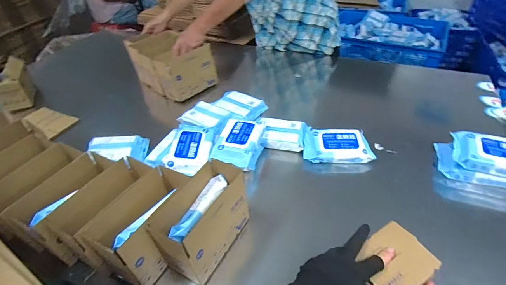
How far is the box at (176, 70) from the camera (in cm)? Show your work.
Edges: (131, 63), (215, 63)
Physical size ≈ 30.2 cm
Apparent size = 215 - 131 = 84 px
Focal length ≈ 280 px
Depth = focal length × physical size / apparent size = 280 × 30.2 / 84 = 100.7 cm
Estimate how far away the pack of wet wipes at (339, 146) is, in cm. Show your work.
Edges: (303, 153), (375, 155)
Physical size ≈ 19.1 cm
Apparent size = √((375 - 303)² + (155 - 153)²) = 72 px
Depth = focal length × physical size / apparent size = 280 × 19.1 / 72 = 74.3 cm
